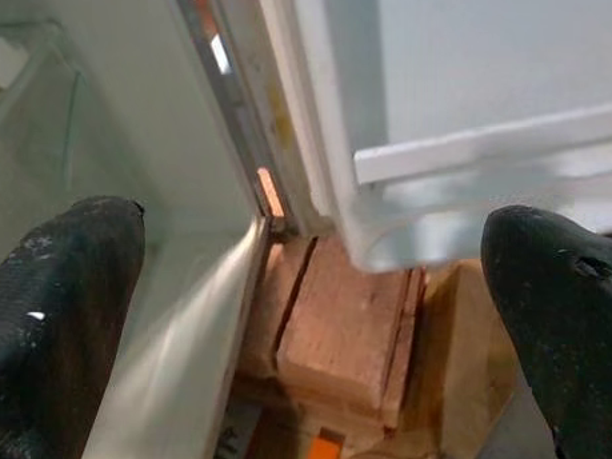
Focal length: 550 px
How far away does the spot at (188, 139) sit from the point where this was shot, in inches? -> The depth is 16.2 in.
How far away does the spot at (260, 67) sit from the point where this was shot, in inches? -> The depth is 13.5 in.
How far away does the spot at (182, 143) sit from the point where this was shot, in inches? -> The depth is 16.3 in.
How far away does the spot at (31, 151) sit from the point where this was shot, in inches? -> The depth is 13.1 in.
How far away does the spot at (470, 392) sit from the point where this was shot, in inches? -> The depth is 23.9 in.
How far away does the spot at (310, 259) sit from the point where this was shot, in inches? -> The depth is 21.2 in.
